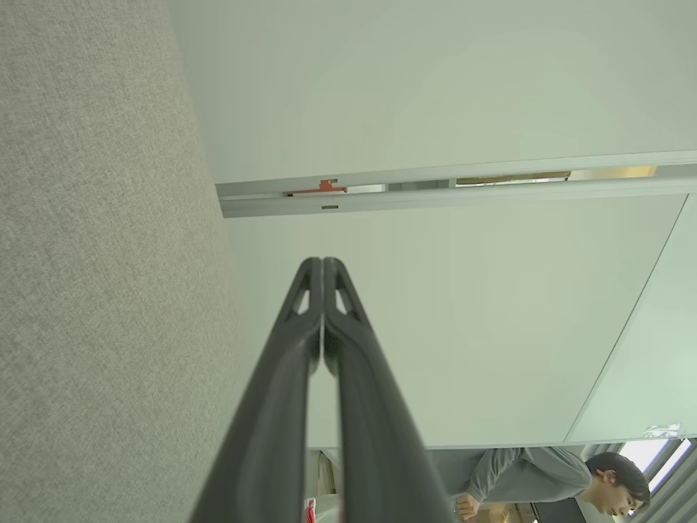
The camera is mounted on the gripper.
* **distant one of the point at [156, 46], the point at [124, 17]:** The point at [156, 46].
* **the point at [602, 326] z distance from camera:** 94.2 centimetres.
* **the point at [501, 341] camera distance:** 97.9 centimetres.
* **the point at [168, 255] camera range:** 27.2 centimetres.
* **the point at [616, 53] vs the point at [410, 297] nearer:** The point at [616, 53].
* **direct distance the point at [616, 53]–the point at [501, 341]:** 67.1 centimetres.
* **measured distance the point at [168, 255] to the point at [124, 17]:** 17.6 centimetres.
